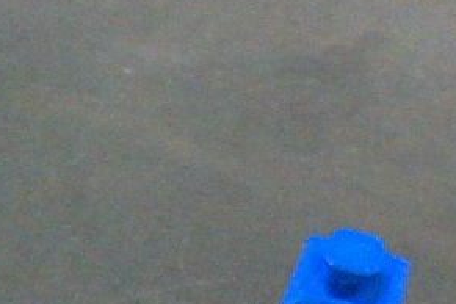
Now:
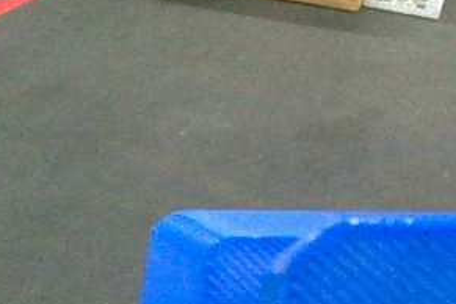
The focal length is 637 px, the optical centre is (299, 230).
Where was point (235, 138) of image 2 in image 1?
[199, 76]
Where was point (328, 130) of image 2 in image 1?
[318, 63]
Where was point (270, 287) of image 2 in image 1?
moved
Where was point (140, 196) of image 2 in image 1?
[69, 160]
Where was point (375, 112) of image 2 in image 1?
[375, 38]
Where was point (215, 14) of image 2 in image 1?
out of view
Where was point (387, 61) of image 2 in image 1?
out of view
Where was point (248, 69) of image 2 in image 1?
out of view
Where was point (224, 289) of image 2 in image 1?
moved
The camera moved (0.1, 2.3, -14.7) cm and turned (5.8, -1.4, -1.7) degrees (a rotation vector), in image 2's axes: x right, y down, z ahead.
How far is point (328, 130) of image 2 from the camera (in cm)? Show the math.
In image 1: (318, 63)
Lens distortion: small
Without the rotation = (318, 63) rotated by (-5.8, 1.4, 1.7) degrees = (337, 131)
Disparity in x = 337 − 328 = 9 px, too small to triangulate
Estimated depth ≈ 73.7 cm
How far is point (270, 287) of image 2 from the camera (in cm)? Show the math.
In image 1: it moved, so can't triangulate
Estimated depth ≈ 6.5 cm
